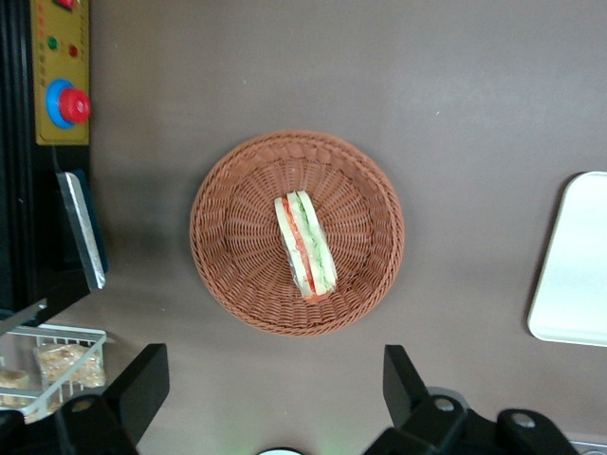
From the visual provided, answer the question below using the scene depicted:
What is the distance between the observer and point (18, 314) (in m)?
0.44

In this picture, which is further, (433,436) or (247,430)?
(247,430)

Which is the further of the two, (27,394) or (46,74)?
(27,394)

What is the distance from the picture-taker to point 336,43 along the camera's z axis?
0.48 m

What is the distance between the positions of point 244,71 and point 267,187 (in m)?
0.16

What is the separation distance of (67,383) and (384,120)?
674 millimetres

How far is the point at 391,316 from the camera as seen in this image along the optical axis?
0.59 meters

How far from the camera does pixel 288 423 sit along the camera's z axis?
2.143ft

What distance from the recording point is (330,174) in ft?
1.70

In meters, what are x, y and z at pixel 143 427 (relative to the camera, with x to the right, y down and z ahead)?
(-0.056, 0.068, 0.127)

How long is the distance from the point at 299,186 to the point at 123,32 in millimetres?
314

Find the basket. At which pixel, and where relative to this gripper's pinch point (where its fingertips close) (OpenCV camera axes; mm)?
(237, 195), offset (-87, -106, 371)

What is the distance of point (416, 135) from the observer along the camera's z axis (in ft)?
1.67

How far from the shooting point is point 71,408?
101mm

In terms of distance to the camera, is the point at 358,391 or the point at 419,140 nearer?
the point at 419,140

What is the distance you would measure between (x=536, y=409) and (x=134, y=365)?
0.71 m

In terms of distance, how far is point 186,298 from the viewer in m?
0.60

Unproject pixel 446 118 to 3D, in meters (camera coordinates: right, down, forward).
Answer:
(0.192, -0.156, 0.502)
